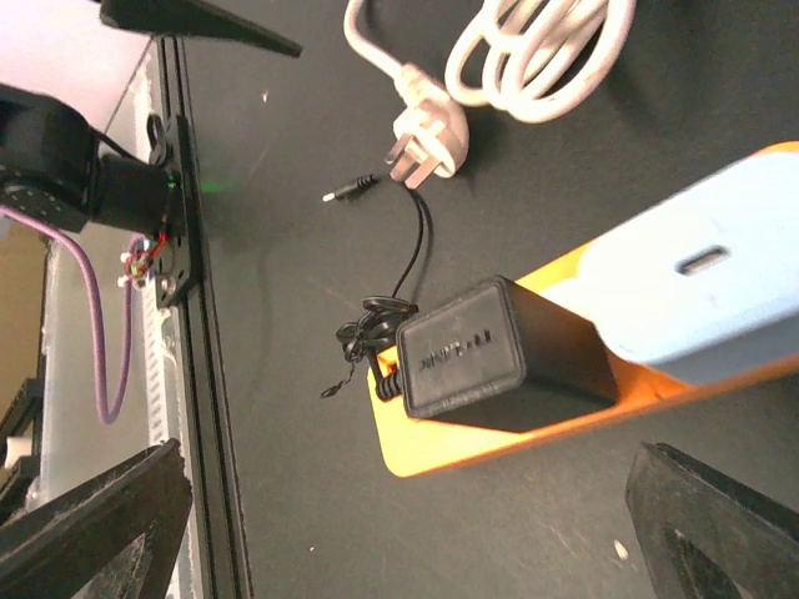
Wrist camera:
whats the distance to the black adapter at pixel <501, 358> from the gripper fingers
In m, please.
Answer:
0.030 metres
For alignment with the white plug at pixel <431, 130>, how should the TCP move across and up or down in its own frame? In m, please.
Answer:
right 0.010 metres, up 0.047 metres
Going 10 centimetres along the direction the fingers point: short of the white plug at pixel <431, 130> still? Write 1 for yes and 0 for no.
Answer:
1
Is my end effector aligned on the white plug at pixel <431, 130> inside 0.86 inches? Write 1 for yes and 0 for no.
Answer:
0
